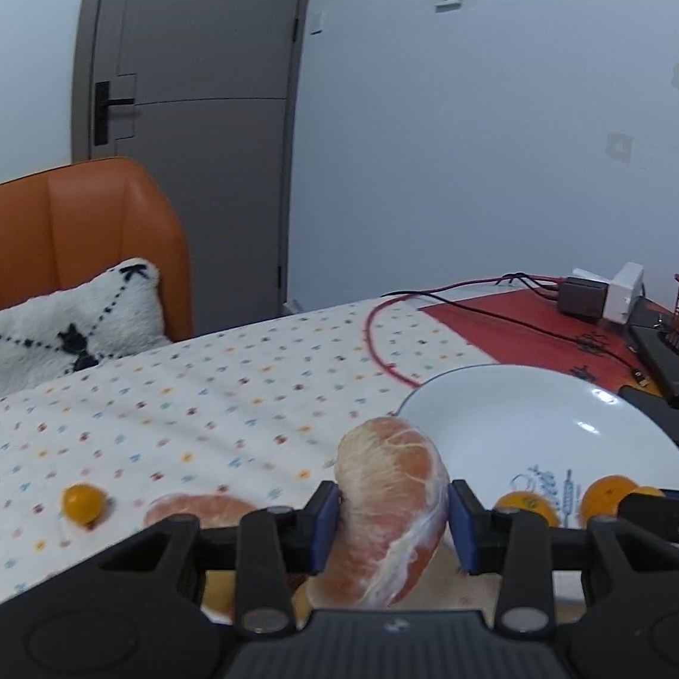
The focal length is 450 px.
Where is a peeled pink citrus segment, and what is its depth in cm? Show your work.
Position in the image: (389, 470)
Edges: (340, 509), (442, 532)
Span in the image = sqrt((442 - 340)**2 + (532 - 509)**2) = 105 px
Actual span ~ 3.4 cm
Depth = focal length * actual span / span in the image = 450 * 3.4 / 105 = 14.6 cm
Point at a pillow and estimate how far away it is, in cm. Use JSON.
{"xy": [37, 340], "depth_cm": 49.4}
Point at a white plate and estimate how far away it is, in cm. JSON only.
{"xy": [505, 427], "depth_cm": 31.7}
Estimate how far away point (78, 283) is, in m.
0.617
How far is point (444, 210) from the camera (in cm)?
108.1
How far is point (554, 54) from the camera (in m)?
0.687
